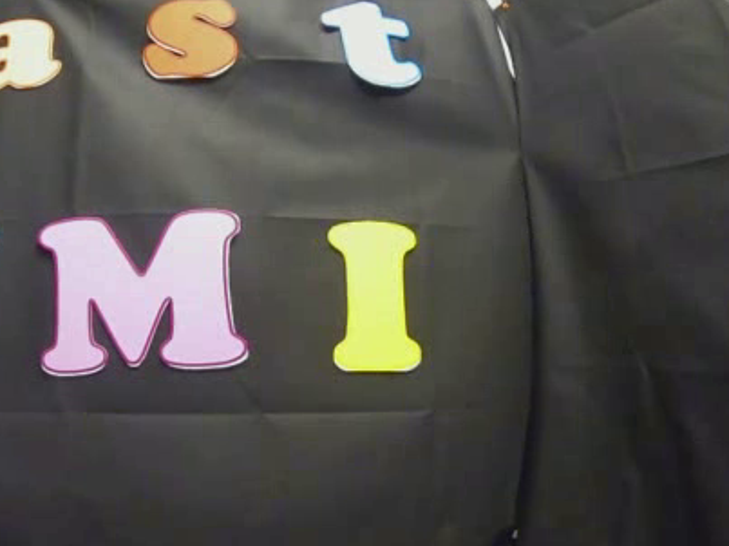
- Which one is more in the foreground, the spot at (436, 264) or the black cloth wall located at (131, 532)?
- Measured from the camera, the closer of the spot at (436, 264) and the black cloth wall located at (131, 532) is the black cloth wall located at (131, 532).
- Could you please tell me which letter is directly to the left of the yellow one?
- The purple letter M is to the left of the yellow letter.
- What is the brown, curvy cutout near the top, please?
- A letter "s"
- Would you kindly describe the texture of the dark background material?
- Creased and wrinkled
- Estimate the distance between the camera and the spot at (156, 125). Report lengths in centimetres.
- From where the picture was taken, the spot at (156, 125) is about 106.9 cm away.
